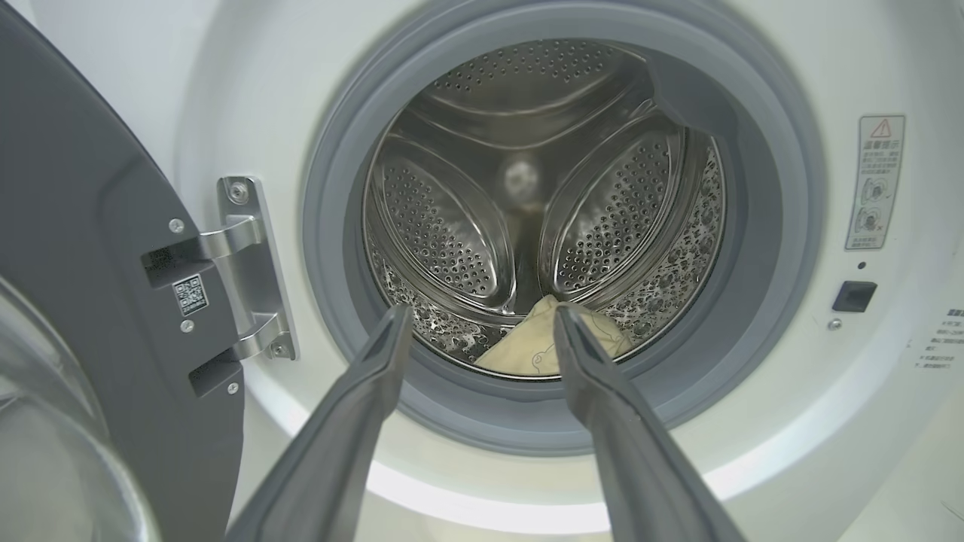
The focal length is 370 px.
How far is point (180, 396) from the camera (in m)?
0.198
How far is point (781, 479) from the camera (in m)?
0.277
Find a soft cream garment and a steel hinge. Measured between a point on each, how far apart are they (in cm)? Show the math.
Soft cream garment: at (523, 352), depth ≈ 42.7 cm
Steel hinge: at (236, 245), depth ≈ 21.9 cm
Offset across the image ≈ 22.9 cm
Depth offset = 42.7 − 21.9 = 20.8 cm
Straight-line distance = √(offset across the image² + depth offset²) = √(22.9² + 20.8²) = 30.9 cm
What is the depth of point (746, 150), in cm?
21.7
